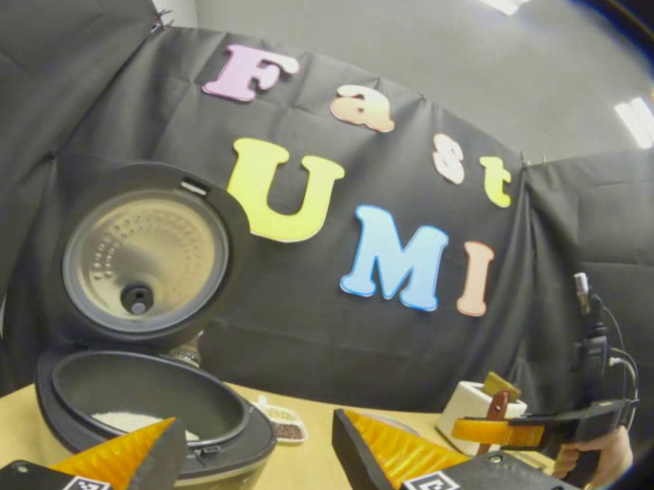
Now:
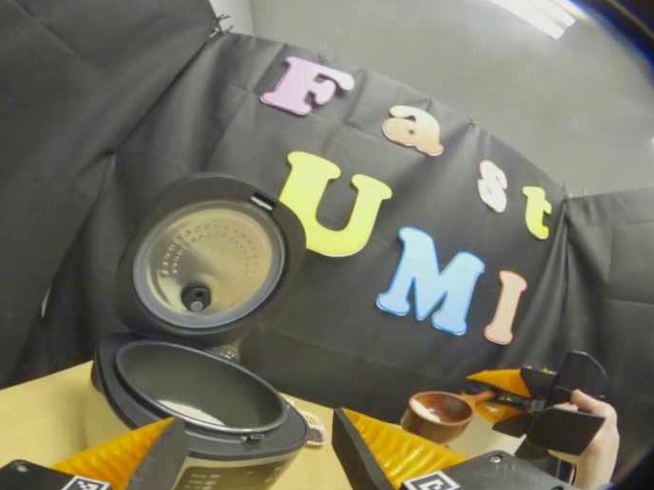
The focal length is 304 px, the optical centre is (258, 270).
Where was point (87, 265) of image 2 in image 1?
[38, 275]
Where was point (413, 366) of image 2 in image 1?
[387, 348]
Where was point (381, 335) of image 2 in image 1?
[349, 319]
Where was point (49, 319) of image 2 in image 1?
[8, 335]
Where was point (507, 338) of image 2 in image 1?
[480, 310]
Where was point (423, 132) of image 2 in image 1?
[372, 109]
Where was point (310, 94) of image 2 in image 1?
[253, 80]
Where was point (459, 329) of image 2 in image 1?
[430, 304]
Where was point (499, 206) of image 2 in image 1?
[457, 178]
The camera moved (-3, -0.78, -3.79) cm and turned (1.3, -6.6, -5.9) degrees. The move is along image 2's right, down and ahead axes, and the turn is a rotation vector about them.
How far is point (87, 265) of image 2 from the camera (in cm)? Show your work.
In image 1: (38, 275)
Lens distortion: too large to triangulate
Depth by eye: about 81.8 cm
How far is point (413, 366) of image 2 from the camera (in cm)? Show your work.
In image 1: (387, 348)
Lens distortion: too large to triangulate
Depth by eye: about 91.7 cm
